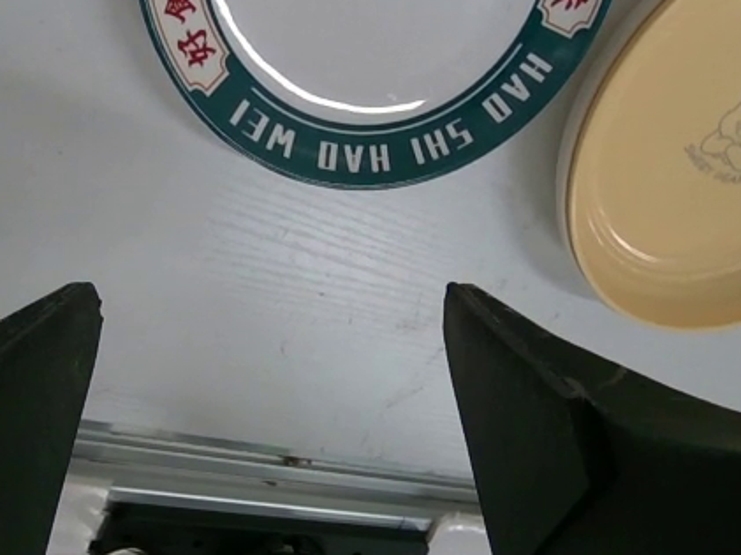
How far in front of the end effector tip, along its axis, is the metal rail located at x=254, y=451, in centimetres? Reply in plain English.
Along the gripper's pointing direction, the metal rail located at x=254, y=451 lies ahead of the fingertips by 5.3 cm.
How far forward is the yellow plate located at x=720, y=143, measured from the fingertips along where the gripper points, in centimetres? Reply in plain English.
Depth-wise, along the approach, the yellow plate located at x=720, y=143 lies in front of the fingers by 15.6 cm.
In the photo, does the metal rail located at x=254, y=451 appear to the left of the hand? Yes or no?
Yes
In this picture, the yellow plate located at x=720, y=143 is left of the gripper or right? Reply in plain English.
Relative to the gripper, the yellow plate located at x=720, y=143 is on the right.
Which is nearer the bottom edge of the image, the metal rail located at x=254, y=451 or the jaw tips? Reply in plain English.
The metal rail located at x=254, y=451 is closer to the bottom edge than the jaw tips.
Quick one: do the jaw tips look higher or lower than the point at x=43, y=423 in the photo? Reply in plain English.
The jaw tips are higher in the photo.
